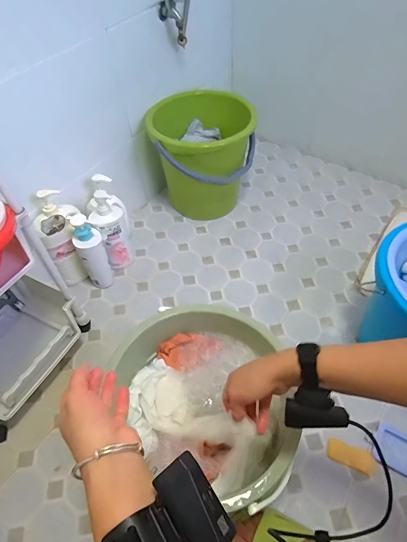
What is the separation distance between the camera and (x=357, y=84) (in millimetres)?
1438

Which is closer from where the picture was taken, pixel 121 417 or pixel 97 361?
pixel 121 417

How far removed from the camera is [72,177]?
122.2cm

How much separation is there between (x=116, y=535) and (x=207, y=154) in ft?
2.97

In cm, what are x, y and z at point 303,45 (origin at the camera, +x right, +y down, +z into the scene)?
(39.5, -88.9, 137.5)

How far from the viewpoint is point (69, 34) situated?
3.183 ft

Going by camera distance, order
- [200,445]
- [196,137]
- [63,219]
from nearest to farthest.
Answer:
[200,445], [63,219], [196,137]

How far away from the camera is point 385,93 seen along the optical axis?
4.564 ft

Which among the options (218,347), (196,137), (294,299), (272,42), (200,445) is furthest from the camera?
(272,42)

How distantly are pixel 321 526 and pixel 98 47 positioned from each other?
4.285ft

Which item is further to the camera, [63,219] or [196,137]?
[196,137]

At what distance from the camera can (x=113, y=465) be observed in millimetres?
288

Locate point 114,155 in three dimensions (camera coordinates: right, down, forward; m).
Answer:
(-0.322, -0.420, 1.259)

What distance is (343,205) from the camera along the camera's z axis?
4.030 ft

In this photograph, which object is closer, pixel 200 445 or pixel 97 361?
pixel 200 445

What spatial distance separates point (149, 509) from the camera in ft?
0.89

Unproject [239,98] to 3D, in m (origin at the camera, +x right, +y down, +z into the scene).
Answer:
(0.112, -0.541, 1.090)

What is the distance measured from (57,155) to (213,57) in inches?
34.09

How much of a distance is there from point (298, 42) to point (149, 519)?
62.35 inches

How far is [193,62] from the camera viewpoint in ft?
5.21

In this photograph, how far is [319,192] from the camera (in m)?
1.27

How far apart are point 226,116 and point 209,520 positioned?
1100mm

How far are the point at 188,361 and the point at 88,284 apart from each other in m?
0.52
